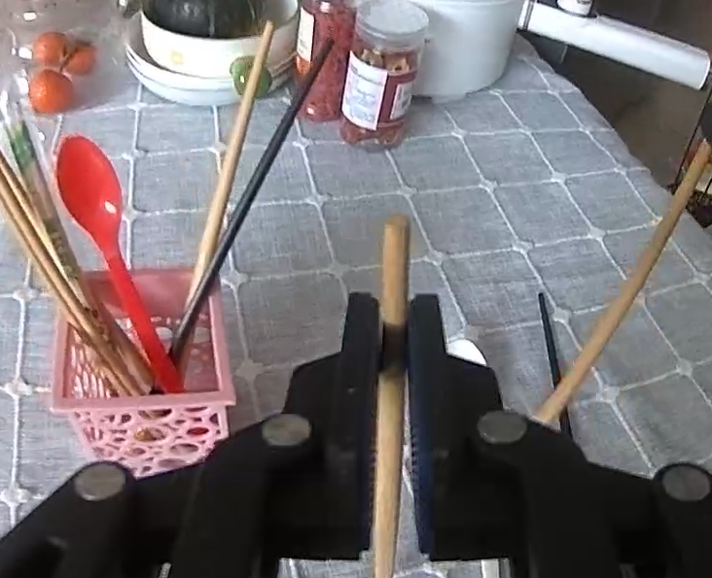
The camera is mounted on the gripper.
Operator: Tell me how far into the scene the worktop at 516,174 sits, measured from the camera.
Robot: Estimated at 49.6 centimetres.
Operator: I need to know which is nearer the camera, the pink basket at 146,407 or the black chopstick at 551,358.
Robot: It's the pink basket.
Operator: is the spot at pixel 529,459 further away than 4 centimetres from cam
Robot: yes
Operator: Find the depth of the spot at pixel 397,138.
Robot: The camera is 50.2 centimetres from the spot at pixel 397,138.
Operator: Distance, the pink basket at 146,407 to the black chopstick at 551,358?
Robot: Straight line: 25.6 centimetres.
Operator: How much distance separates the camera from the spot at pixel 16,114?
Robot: Roughly 46.4 centimetres from the viewpoint.
